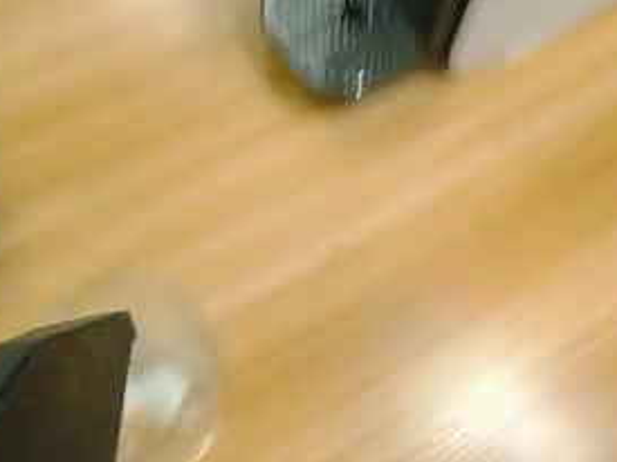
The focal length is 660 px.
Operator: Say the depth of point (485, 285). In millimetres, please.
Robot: Approximately 387 millimetres.
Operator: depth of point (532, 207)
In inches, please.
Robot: Approximately 16.2 inches.
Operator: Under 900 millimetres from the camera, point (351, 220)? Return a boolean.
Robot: True
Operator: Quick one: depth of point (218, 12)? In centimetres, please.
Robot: Approximately 44.1 centimetres.
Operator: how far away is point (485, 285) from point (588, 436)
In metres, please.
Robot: Approximately 0.106 metres.
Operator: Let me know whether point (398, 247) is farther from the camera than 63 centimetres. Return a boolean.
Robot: False
